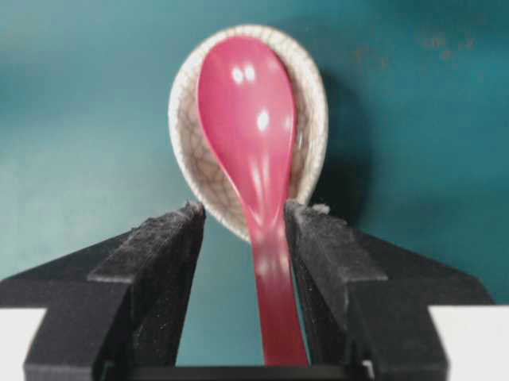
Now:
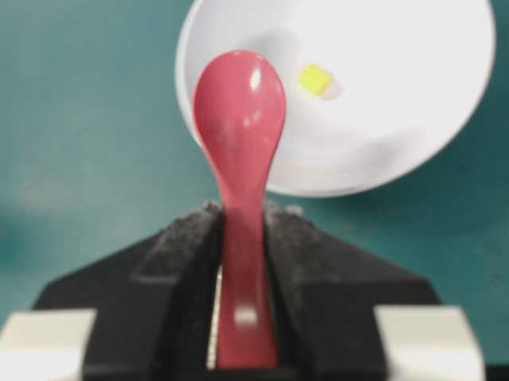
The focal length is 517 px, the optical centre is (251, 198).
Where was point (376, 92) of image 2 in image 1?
out of view
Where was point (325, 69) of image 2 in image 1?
out of view
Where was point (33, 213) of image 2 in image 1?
[25, 57]
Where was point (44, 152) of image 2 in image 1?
out of view
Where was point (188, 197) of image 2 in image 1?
[221, 22]
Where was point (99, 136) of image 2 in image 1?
out of view
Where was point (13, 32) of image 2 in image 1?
out of view
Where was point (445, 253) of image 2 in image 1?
out of view
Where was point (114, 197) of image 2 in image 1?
[127, 30]
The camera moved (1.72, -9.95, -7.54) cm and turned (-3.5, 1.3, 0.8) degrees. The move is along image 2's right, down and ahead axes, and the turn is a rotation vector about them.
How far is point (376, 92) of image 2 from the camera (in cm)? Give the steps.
In image 1: out of view, so can't triangulate
Depth: about 29.6 cm
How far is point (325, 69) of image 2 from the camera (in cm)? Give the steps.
In image 1: out of view, so can't triangulate
Depth: about 30.7 cm
